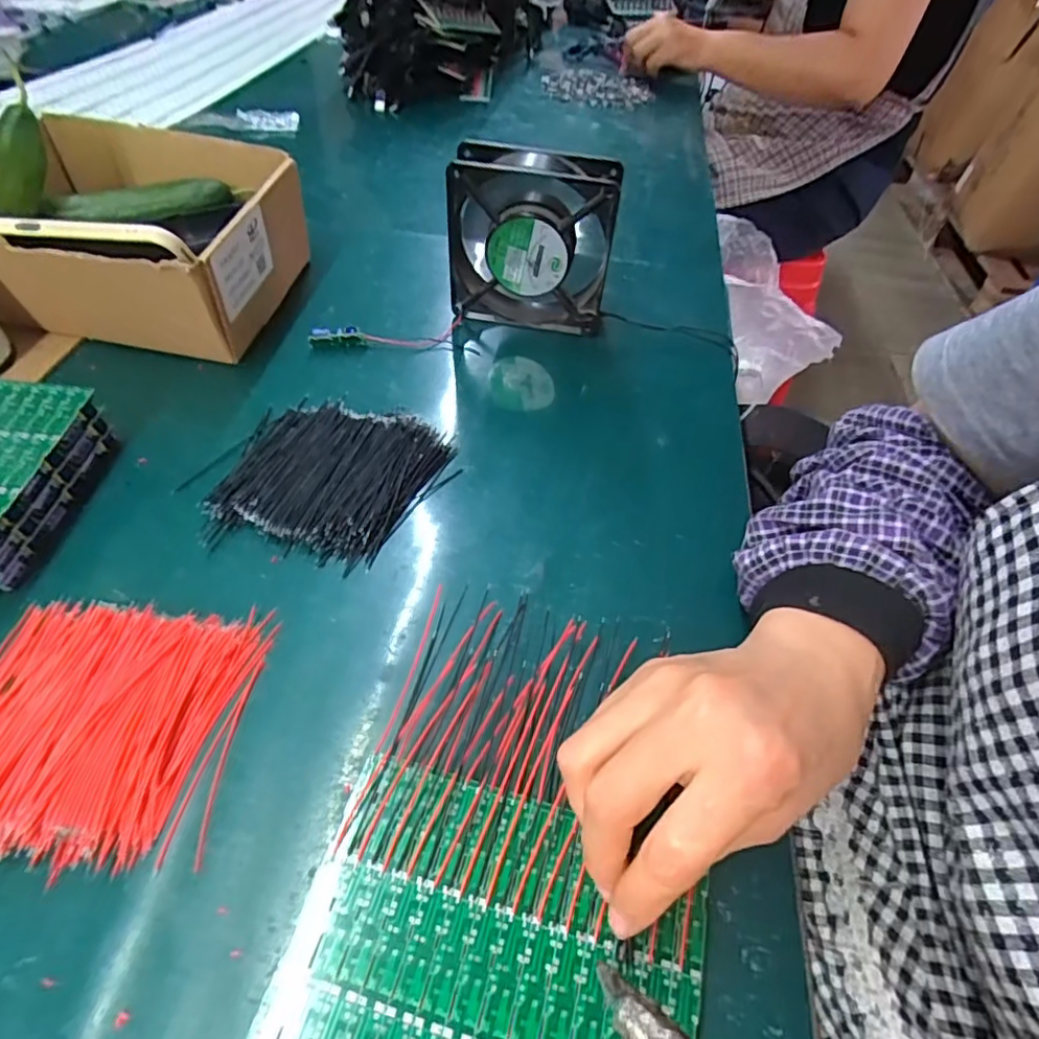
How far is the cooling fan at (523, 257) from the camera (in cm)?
46.0
